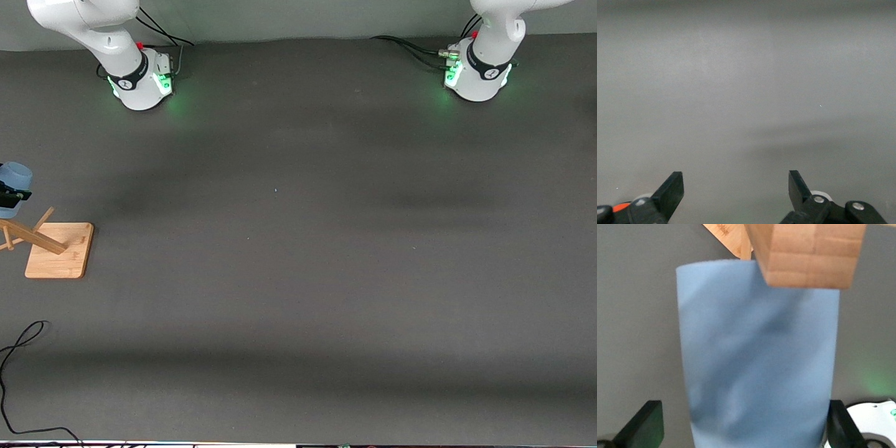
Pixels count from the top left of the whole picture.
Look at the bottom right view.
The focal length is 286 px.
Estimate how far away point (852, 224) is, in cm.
7.6
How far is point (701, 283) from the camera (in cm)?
11.6
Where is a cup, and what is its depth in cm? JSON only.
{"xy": [756, 383], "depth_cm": 12.1}
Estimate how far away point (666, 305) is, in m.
0.441
